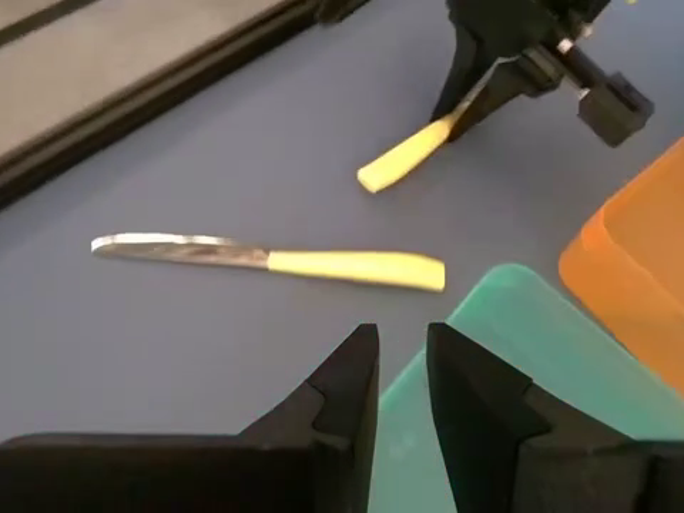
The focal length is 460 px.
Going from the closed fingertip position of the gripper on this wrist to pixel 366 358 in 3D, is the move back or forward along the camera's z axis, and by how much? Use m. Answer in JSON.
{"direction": "back", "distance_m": 0.025}

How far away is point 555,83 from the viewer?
0.269 meters

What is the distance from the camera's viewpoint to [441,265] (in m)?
0.285

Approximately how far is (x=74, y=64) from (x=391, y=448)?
1.351 meters

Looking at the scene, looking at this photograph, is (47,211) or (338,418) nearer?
(338,418)

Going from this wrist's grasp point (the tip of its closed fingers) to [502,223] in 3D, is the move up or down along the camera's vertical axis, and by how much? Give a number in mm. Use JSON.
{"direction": "up", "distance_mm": 43}

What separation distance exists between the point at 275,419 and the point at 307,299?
0.218 meters

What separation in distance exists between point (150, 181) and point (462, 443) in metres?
0.281

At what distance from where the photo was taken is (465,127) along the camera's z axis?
31.9 centimetres

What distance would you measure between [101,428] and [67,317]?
6.7cm

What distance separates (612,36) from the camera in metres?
0.393

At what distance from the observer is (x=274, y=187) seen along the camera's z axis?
30.9 cm

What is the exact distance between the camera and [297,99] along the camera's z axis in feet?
1.116

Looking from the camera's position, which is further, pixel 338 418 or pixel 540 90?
pixel 540 90

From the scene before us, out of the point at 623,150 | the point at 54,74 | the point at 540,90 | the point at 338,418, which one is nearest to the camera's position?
the point at 338,418

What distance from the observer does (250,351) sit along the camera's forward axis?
26.6 centimetres

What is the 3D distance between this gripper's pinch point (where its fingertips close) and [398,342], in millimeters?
168

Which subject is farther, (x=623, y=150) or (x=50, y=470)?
(x=623, y=150)

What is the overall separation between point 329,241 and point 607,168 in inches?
8.53

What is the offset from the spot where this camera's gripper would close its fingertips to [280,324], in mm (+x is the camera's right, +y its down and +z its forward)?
(-50, 20, 164)

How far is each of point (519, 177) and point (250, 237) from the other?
19.3 centimetres

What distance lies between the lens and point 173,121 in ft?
1.063

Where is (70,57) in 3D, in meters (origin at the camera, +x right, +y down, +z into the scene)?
(-0.714, -0.524, 1.235)

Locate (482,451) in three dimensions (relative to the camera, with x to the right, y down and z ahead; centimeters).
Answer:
(2.2, 3.0, 7.0)

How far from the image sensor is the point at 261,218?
0.299m

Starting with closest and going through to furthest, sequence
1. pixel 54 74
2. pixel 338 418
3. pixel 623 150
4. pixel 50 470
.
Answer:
pixel 50 470 < pixel 338 418 < pixel 623 150 < pixel 54 74

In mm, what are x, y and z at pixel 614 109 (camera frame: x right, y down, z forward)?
(146, -79, 240)
